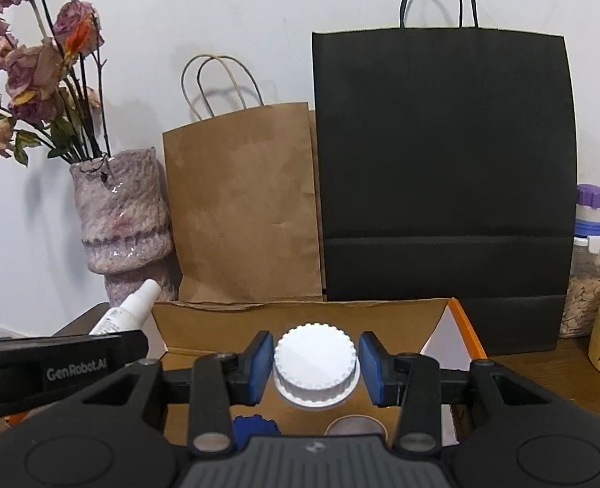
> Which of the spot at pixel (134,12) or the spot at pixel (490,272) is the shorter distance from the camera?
The spot at pixel (490,272)
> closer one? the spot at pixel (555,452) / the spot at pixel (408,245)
The spot at pixel (555,452)
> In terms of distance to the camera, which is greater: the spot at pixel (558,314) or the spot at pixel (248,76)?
The spot at pixel (248,76)
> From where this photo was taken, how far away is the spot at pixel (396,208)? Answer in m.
Around 0.311 m
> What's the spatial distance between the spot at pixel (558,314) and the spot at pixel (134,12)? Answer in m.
Around 0.707 m
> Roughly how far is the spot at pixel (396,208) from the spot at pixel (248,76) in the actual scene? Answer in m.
Around 0.266 m
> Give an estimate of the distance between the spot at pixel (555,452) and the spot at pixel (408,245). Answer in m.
Around 0.283 m
